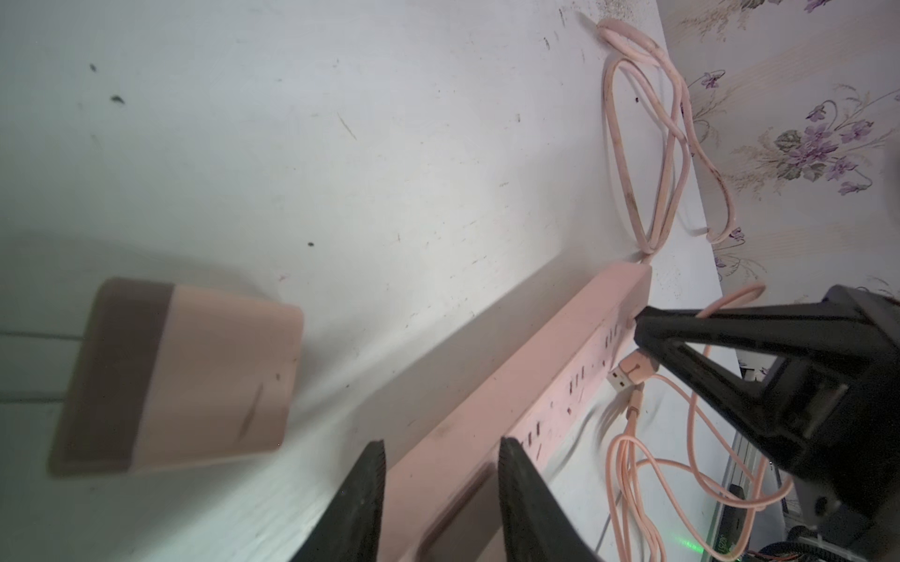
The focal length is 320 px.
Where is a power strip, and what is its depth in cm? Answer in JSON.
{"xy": [529, 401], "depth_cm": 13.2}
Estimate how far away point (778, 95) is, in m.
0.408
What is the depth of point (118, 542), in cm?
8.5
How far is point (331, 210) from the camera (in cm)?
12.7
